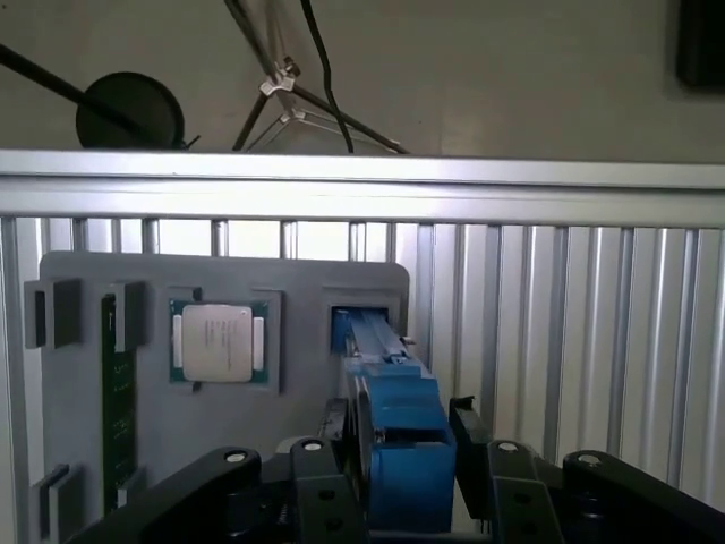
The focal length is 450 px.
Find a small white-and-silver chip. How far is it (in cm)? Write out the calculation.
Pixel: (215, 331)
Edge pixels: (175, 342), (252, 342)
Apparent size = 252 - 175 = 77 px
True size: about 4.3 cm
Depth = focal length * true size / apparent size = 450 * 4.3 / 77 = 25.1 cm
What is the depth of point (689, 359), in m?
0.271
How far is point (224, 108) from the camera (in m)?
1.013
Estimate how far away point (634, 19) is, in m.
1.058
